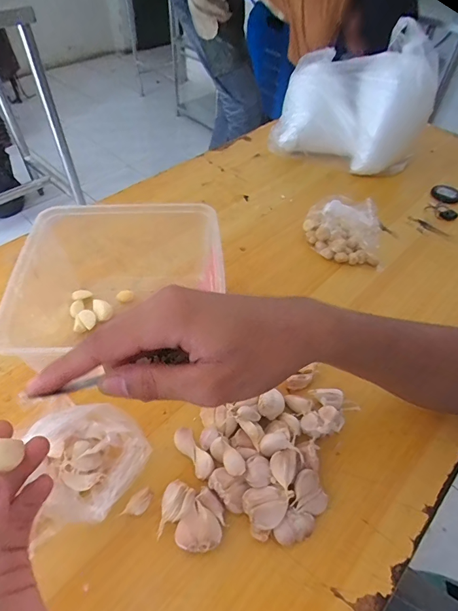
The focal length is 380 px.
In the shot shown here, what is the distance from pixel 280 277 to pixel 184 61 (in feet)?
7.92

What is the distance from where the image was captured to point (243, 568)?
0.30m

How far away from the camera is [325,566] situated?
30.4cm

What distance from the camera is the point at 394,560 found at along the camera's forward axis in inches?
12.10

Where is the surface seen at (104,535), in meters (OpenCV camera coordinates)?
(-0.103, 0.191, 0.311)

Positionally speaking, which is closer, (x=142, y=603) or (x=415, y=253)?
(x=142, y=603)

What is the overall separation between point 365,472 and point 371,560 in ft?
0.23

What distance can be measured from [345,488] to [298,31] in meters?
1.22

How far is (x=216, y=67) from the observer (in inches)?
49.85

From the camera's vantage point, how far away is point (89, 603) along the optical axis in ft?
0.93

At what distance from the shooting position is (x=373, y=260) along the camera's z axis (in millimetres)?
518

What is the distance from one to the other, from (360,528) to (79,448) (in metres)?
0.26

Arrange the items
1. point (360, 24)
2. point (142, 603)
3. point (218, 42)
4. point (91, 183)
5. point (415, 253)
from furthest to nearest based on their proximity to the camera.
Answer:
point (91, 183) > point (218, 42) > point (360, 24) > point (415, 253) > point (142, 603)

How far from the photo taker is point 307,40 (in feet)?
3.59

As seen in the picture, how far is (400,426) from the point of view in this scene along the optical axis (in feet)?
1.25

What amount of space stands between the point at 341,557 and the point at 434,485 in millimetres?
113

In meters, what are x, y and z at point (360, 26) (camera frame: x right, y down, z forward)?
(0.373, -0.790, 1.063)

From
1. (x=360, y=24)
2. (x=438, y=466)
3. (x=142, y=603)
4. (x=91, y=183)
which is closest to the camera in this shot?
(x=142, y=603)

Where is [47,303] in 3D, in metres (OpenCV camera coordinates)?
(-0.201, -0.002, 0.415)

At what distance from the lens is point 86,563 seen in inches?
11.75

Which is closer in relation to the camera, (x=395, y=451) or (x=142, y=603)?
(x=142, y=603)

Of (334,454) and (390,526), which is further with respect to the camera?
(334,454)

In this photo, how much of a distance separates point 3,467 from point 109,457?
16.1cm
